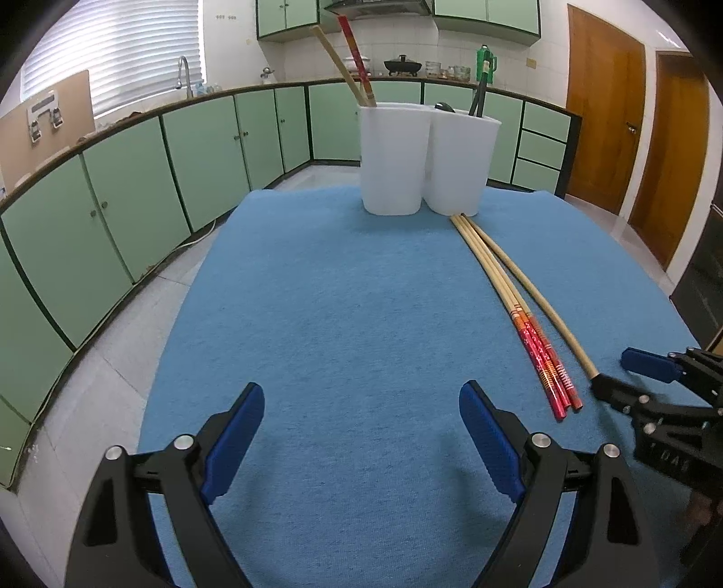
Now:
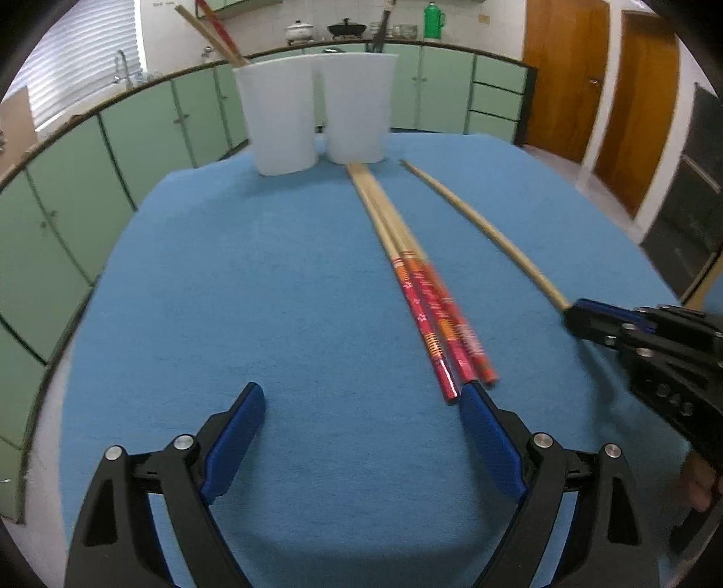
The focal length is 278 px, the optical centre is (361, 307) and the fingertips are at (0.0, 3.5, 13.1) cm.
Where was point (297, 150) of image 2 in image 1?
[407, 195]
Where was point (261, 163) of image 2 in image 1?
[371, 202]
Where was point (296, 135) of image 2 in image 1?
[409, 181]
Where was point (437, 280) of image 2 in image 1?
[540, 330]
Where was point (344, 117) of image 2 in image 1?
[450, 170]
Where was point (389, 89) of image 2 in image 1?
[491, 152]
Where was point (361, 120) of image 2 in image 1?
[466, 176]
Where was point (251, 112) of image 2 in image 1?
[369, 152]
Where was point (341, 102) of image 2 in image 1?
[449, 156]
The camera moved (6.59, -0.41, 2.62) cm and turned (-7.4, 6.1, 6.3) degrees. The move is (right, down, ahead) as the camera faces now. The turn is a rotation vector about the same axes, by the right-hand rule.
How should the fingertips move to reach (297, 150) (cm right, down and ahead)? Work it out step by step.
In image 1: (407, 195)
Lens distortion: too large to triangulate
Estimated depth ≈ 23.1 cm
Right of the camera ≈ -6.2 cm
Down from the camera ≈ -15.1 cm
From the fingertips = (right, down, depth) − fingertips = (-6.2, -15.1, 23.1) − (0.0, 3.5, 13.1) = (-6.2, -18.6, 10.0) cm
If I closed now, would that point be between the fingertips? no
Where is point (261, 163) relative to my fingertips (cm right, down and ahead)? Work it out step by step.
In image 1: (371, 202)
Lens distortion: too large to triangulate
Estimated depth ≈ 23.3 cm
Right of the camera ≈ -9.8 cm
Down from the camera ≈ -14.1 cm
From the fingertips = (right, down, depth) − fingertips = (-9.8, -14.1, 23.3) − (0.0, 3.5, 13.1) = (-9.8, -17.6, 10.2) cm
If I closed now, would that point be between the fingertips? no
